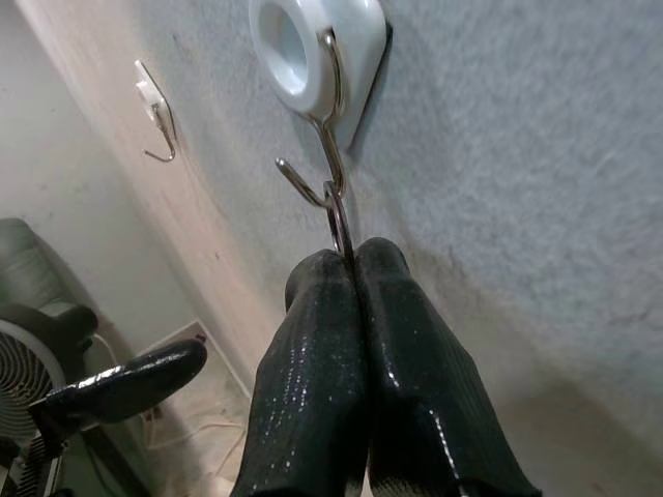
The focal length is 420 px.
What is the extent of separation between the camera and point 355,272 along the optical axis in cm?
9.6

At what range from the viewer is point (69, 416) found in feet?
0.669

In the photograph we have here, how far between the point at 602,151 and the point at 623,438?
59 millimetres

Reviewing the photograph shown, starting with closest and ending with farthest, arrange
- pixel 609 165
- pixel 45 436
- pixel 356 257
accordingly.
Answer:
pixel 609 165 < pixel 356 257 < pixel 45 436

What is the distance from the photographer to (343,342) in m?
0.064

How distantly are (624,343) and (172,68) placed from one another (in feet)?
0.756

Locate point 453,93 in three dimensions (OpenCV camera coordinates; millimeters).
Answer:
(23, -28, 78)

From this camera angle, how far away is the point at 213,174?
0.264 m

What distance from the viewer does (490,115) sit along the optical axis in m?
0.073

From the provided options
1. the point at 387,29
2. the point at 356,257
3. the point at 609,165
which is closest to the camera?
the point at 609,165

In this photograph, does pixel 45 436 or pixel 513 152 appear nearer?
pixel 513 152

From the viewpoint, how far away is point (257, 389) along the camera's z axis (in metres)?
0.061

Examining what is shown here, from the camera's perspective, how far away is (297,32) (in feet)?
0.298

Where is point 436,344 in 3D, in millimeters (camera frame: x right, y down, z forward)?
(17, 16, 65)

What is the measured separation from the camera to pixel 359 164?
11.3 centimetres

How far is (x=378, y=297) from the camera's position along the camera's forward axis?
3.02 inches

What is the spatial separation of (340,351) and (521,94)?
5.0 cm

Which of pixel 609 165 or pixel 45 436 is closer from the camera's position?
pixel 609 165

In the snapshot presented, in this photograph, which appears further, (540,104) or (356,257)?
(356,257)

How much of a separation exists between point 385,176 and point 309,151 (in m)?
0.037

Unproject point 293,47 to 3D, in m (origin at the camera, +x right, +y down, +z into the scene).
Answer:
(-0.009, -0.047, 0.100)

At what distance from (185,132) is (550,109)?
24.9cm
